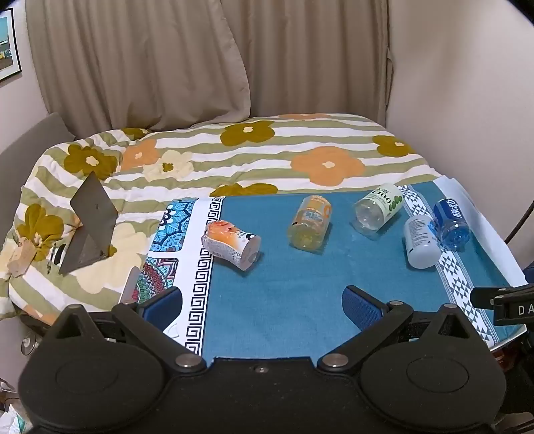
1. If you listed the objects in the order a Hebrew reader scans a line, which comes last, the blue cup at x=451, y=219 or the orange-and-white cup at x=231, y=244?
The orange-and-white cup
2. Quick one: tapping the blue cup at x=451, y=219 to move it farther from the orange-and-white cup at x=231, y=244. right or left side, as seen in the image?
Left
